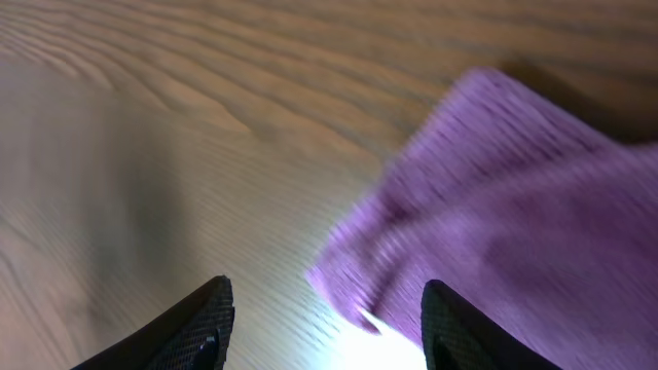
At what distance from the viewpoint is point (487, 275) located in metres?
0.115

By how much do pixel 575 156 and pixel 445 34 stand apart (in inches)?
2.75

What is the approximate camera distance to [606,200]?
0.322 ft

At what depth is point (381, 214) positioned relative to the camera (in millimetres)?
136

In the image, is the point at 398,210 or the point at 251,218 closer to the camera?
the point at 398,210

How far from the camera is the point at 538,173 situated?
10.6cm

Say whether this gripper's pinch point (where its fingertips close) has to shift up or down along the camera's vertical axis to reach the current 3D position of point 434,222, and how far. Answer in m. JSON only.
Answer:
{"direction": "up", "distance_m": 0.020}

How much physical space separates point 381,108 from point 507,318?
0.096 m

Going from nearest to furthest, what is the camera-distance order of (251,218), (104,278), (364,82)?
(364,82)
(251,218)
(104,278)

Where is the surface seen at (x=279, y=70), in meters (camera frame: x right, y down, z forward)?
(-0.026, -0.062, 0.182)

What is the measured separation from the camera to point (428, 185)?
0.126m

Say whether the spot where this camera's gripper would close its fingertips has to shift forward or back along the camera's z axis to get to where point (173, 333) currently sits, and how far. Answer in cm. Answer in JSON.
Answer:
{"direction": "back", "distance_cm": 3.1}

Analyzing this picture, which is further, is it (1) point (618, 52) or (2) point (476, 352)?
(1) point (618, 52)

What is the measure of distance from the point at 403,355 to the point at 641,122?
0.123 meters

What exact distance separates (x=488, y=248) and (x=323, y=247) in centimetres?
7.9

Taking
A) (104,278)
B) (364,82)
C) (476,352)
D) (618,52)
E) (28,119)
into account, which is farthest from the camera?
(28,119)

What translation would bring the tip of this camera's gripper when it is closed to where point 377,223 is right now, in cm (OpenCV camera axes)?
(2.1, -1.8, 4.2)

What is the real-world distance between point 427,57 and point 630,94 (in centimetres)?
7.0

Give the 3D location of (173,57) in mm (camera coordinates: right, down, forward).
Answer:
(-106, -87, 229)

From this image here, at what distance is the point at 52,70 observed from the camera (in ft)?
1.075

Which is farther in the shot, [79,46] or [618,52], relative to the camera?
[79,46]

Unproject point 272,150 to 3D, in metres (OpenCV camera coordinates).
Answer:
(-0.029, -0.018, 0.184)

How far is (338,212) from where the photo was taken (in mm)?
163

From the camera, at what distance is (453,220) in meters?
0.120

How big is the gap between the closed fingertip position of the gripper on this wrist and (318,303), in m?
0.078

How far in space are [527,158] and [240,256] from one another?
155 millimetres

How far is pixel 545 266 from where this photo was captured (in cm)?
10.7
